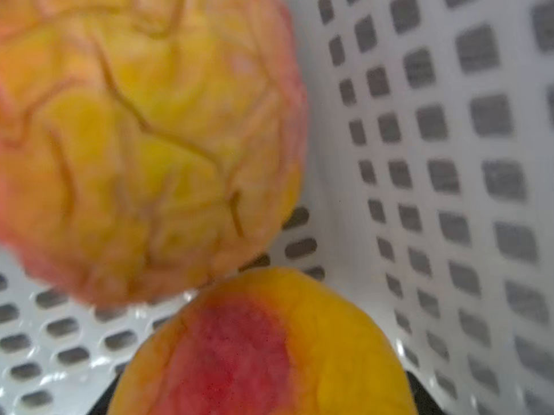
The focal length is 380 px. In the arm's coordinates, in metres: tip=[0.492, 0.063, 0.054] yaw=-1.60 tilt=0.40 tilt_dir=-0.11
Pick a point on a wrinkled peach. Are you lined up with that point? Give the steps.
Wrinkled peach: pixel (129, 117)
Where the gripper would land: (277, 331)
Gap right in the image ≈ -0.025 m
Gap up in the image ≈ 0.061 m
Image right, in the arm's axes = (cos(yaw), sin(yaw)) = (cos(-1.60), sin(-1.60)) = (-0.029, -1.000)
Image up, in the arm's axes = (-sin(yaw), cos(yaw)) = (1.000, -0.029)
Move = gap right * image right + gap up * image up = -0.025 * (-0.029, -1.000) + 0.061 * (1.000, -0.029) = (0.062, 0.023) m
Goal = tip + move = (0.492, 0.063) + (0.062, 0.023) = (0.554, 0.086) m
Distance to move = sqrt(0.062^2 + 0.023^2) = 0.066 m
Lined up (within 0.02 m)? 0.066 >= 0.02, so no
